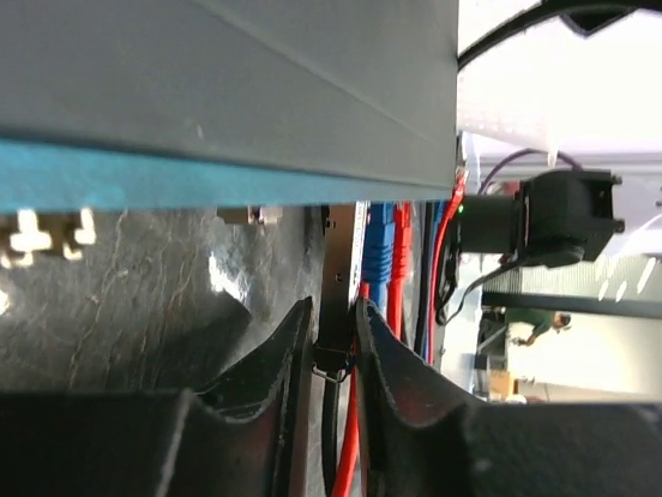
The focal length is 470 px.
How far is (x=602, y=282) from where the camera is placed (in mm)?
3563

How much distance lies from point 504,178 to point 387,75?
71.0 centimetres

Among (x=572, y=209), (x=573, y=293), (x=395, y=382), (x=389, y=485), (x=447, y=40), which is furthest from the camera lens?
(x=573, y=293)

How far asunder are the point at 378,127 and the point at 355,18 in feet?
0.084

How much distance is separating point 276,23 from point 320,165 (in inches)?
0.96

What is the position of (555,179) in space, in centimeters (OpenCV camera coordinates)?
(20.6, -6.3, 42.4)

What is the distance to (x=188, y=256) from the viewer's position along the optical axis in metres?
0.116

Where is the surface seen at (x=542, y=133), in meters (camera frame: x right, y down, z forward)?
(0.204, -0.111, 0.448)

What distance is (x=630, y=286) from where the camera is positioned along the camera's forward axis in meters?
3.495

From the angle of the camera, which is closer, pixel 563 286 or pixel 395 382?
pixel 395 382

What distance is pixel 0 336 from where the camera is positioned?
7.4 cm

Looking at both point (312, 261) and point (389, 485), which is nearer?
point (389, 485)

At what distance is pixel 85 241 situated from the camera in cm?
8.7

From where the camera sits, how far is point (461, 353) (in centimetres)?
66.8

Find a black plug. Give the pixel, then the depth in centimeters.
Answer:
(337, 321), 13.5 centimeters

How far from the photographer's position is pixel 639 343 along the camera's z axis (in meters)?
3.590

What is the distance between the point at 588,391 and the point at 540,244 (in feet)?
12.557

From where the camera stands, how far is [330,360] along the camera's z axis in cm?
13.5
